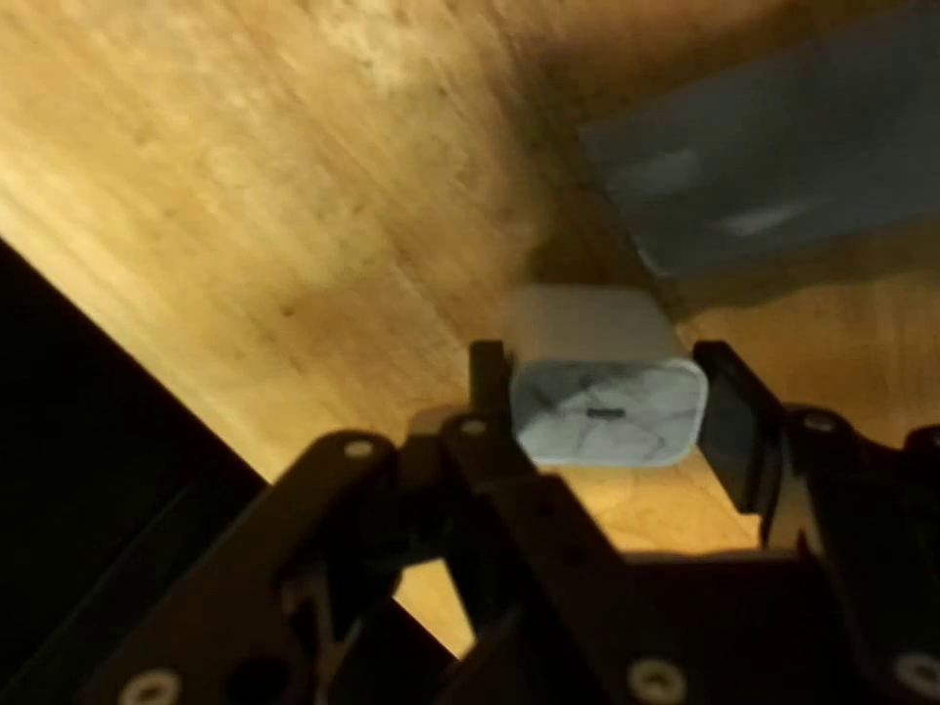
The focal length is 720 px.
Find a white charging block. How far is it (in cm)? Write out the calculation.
Location: (608, 383)
Opposite edges: (513, 374), (706, 379)
Size in pixels = sqrt((706 - 513)**2 + (379 - 374)**2) = 193 px
Physical size ~ 3.9 cm
Depth = focal length * physical size / size in pixels = 720 * 3.9 / 193 = 14.5 cm
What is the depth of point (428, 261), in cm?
21.1
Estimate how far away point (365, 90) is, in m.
0.176
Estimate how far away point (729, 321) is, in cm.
19.7
